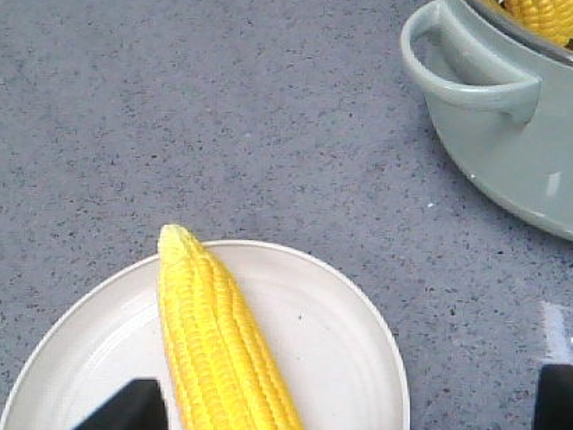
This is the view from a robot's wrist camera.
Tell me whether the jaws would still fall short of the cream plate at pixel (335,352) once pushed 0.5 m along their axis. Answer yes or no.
no
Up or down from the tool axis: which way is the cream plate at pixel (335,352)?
down
